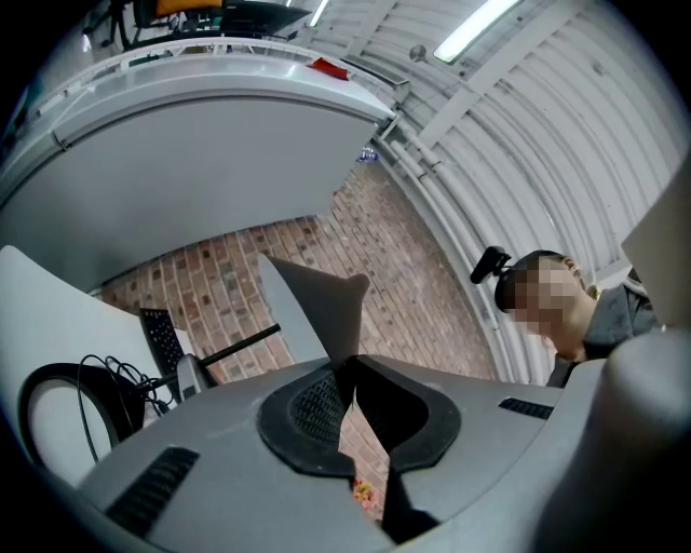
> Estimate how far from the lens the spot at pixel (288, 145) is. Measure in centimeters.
around 35.9cm
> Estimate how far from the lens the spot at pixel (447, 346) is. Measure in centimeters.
around 94.8cm
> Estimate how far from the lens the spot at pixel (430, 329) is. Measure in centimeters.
around 92.4cm
